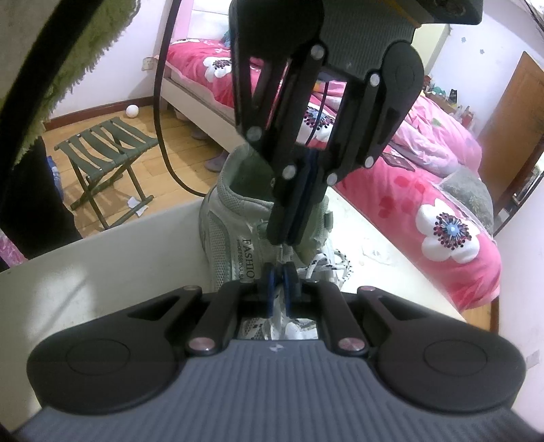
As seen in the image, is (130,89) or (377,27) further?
(130,89)

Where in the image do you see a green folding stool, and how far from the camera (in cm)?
[105,150], 76.8 cm

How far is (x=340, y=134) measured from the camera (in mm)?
151

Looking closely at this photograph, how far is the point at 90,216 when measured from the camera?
90.5cm

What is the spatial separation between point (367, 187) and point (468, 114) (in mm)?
2619

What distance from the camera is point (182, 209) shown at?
0.291 m

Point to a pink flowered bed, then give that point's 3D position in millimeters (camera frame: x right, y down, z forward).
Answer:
(442, 211), at (545, -4, 700)

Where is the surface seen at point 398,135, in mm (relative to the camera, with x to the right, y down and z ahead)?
(497, -314, 910)

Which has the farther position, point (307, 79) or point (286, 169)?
point (286, 169)

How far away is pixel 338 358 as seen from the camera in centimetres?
5.0

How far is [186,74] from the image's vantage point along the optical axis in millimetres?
1302

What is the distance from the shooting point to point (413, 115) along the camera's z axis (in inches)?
39.59

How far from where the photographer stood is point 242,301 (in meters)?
0.091

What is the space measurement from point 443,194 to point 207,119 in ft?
3.975

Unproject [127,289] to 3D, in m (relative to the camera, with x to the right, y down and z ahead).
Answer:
(-0.139, 0.072, 0.200)

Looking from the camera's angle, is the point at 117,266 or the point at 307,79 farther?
the point at 117,266

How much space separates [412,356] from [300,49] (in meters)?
0.133

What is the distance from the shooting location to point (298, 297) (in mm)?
95

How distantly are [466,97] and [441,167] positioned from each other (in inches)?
89.74
